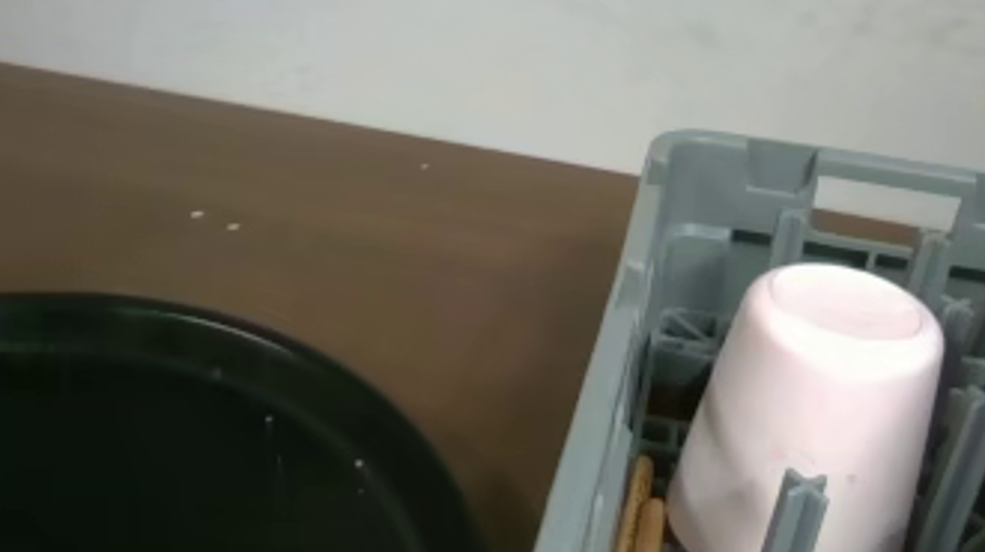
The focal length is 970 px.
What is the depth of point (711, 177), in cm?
42.5
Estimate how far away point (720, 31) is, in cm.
58.0
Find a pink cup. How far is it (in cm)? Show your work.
Pixel: (819, 398)
Edges: (704, 404), (920, 461)
Apparent span = √((920 − 704)² + (461 − 404)²) = 223 px
True span ≈ 6.3 cm
Distance from the camera = focal length × true span / apparent span = 970 × 6.3 / 223 = 27.4 cm
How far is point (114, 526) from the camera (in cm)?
32.8
